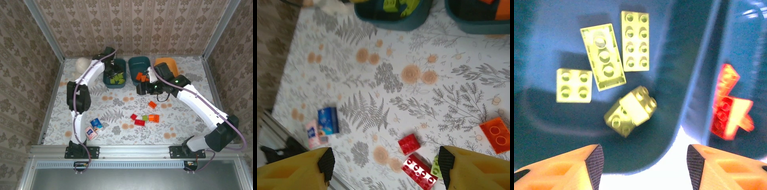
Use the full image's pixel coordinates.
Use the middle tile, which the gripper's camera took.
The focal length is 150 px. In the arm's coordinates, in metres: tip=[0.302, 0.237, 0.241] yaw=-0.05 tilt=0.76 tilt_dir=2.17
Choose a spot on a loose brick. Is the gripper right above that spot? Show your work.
Loose brick: at (409, 143)
Where the gripper would land: (445, 128)
Gap right in the image: about -0.066 m
Gap up in the image: about -0.030 m
Image right, in the arm's axes = (cos(yaw), sin(yaw)) = (cos(-0.05), sin(-0.05)) = (0.999, -0.050)
Image up, in the arm's axes = (-sin(yaw), cos(yaw)) = (0.050, 0.999)
Move = gap right * image right + gap up * image up = -0.066 * (0.999, -0.050) + (-0.030) * (0.050, 0.999) = (-0.067, -0.027) m
New position = tip + move = (0.302, 0.237) + (-0.067, -0.027) = (0.235, 0.210) m
Distance to move = sqrt((-0.067)^2 + (-0.027)^2) = 0.072 m
Lined up (within 0.02 m)? 0.072 >= 0.02, so no
